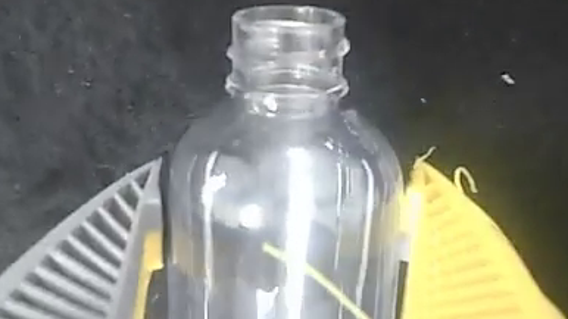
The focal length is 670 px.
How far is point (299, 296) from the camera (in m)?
0.111
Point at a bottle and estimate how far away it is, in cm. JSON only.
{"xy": [284, 185], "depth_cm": 11.0}
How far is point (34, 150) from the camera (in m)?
0.154
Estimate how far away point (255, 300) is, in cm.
11.2
